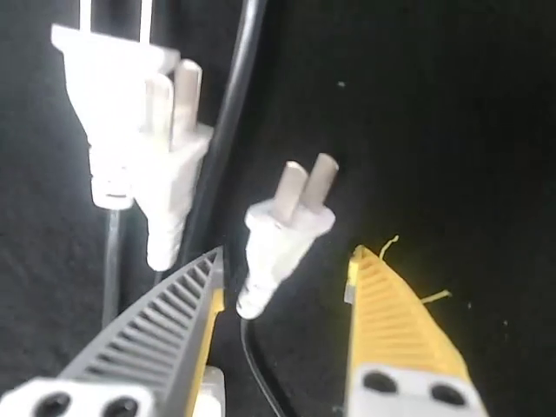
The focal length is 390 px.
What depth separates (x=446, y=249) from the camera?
13.0cm

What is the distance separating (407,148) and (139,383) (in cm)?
9.3

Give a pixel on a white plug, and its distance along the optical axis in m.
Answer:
(281,227), 0.116 m

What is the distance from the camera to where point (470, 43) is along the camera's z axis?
0.346 feet

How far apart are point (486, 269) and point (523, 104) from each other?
0.054m

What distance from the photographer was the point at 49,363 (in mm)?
152

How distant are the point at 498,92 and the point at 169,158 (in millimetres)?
92

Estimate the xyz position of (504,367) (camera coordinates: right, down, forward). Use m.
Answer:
(0.089, 0.062, 0.149)

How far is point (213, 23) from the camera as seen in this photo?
0.345 feet

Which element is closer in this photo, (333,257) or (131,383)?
(131,383)

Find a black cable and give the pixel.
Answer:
(229, 131)

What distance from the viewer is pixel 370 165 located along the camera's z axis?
0.119m

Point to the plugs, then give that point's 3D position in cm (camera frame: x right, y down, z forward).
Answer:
(114, 69), at (-3.7, -3.2, 9.5)

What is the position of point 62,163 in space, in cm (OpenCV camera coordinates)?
(-6.2, -1.2, 12.0)

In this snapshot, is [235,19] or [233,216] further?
[233,216]

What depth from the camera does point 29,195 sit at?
0.406 ft

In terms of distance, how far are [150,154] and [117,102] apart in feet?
0.049

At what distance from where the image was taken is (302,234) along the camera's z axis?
0.117 meters

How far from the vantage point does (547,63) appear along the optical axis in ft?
0.350

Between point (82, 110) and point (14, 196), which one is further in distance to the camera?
point (14, 196)
